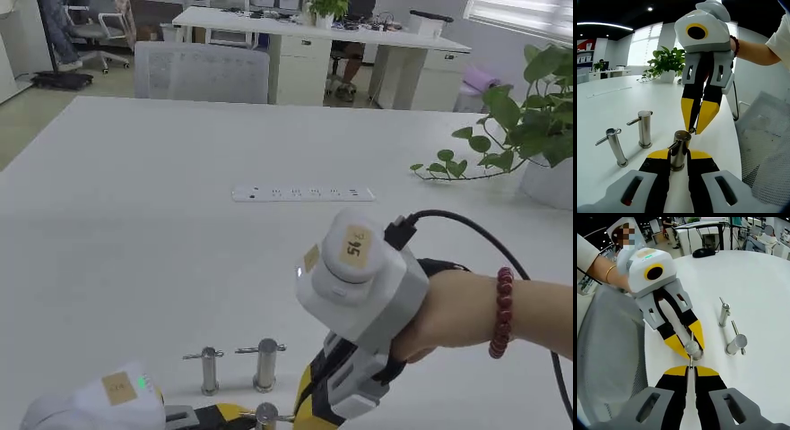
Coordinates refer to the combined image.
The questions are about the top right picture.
Q1. How far into the scene is point (691, 64), counting from the camera? (in millimetres) Answer in a sentence.
A1. I'd say 135 mm.

Q2. is point (678, 46) more distant from the lens than point (660, 53)
(yes/no)
A2. yes

Q3. depth from camera for point (692, 62)
(in millimetres) Answer in a sentence.
A3. It's 134 mm away.

Q4. Say which is nearer to the lens: point (643, 141) or point (720, 135). Answer in a sentence.
A4. Point (643, 141) is closer to the camera.

Q5. Measure the straight-line distance from point (692, 62) to point (678, 46). (in millimetres) Tell me briefly.
A5. Just about 2807 mm.

